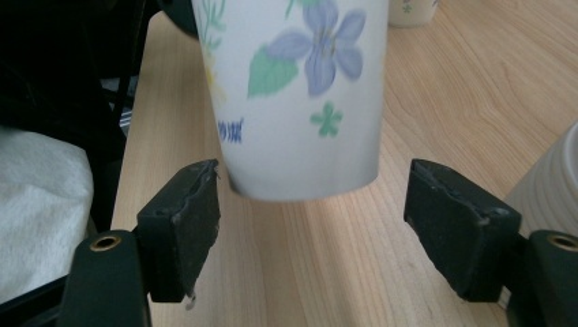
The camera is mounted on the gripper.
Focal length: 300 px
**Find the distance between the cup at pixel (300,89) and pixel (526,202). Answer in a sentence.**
They're about 10.8 cm apart.

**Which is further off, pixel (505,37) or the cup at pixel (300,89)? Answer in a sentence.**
That would be pixel (505,37).

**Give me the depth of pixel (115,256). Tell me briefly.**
Maybe 6.1 cm.

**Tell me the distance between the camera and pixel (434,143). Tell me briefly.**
About 22.4 cm from the camera.

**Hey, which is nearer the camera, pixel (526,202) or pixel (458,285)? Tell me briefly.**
Closer: pixel (458,285)

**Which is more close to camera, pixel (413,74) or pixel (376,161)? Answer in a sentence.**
Pixel (376,161) sits closer.

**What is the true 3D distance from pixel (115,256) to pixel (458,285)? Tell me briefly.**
Just about 8.0 cm.

